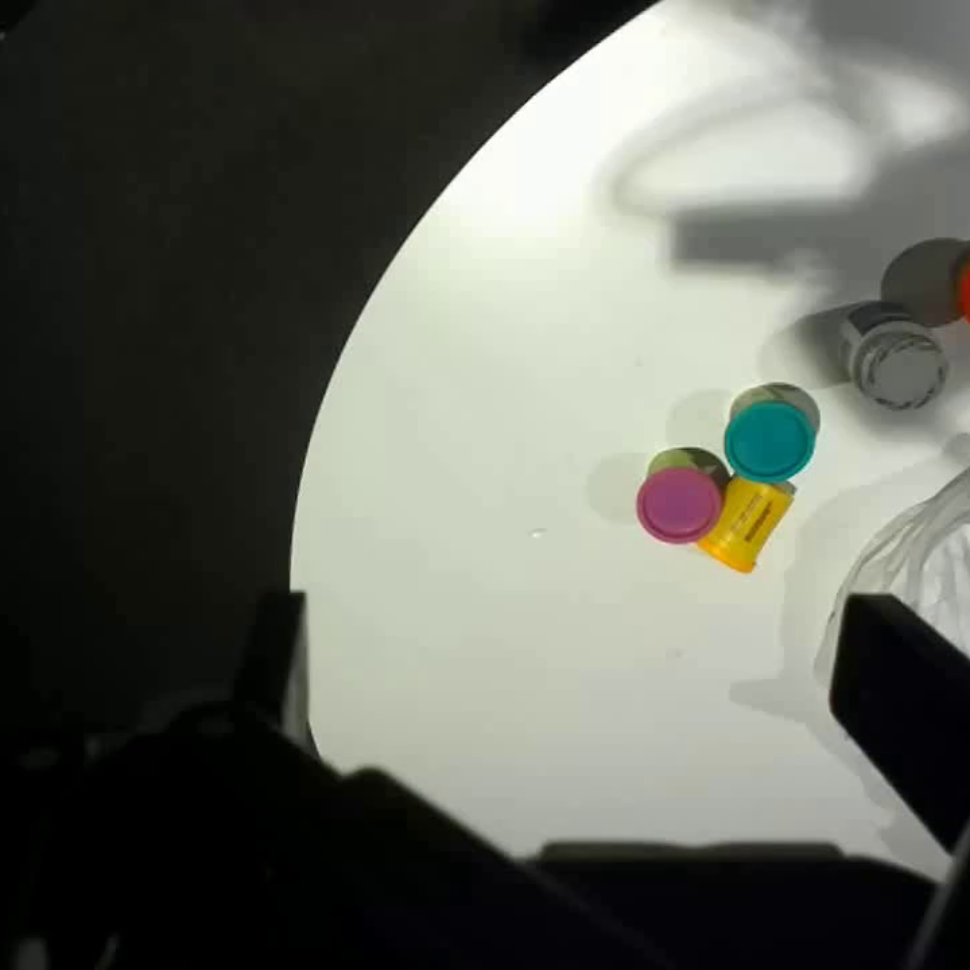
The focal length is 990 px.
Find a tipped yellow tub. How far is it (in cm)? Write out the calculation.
Pixel: (747, 527)
Edges: (719, 563), (765, 483)
Span in the image = √((765 − 719)² + (563 − 483)²) = 92 px
True span ≈ 5.7 cm
Depth = focal length × true span ÷ span in the image = 990 × 5.7 ÷ 92 = 61.3 cm
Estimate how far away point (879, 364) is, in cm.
56.6
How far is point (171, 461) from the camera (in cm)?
170.3
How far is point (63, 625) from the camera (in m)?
1.91
